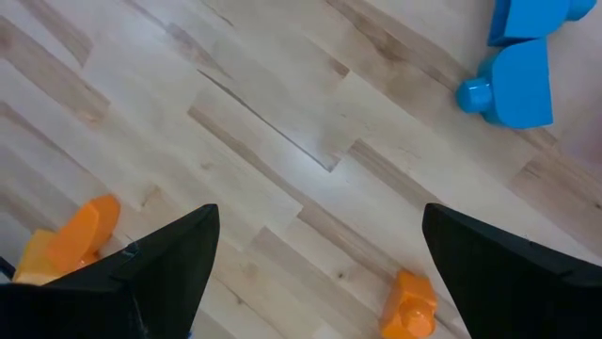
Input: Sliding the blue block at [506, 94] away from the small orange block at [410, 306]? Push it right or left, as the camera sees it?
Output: Right
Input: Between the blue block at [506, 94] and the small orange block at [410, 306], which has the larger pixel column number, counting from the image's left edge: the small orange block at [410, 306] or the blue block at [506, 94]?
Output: The blue block
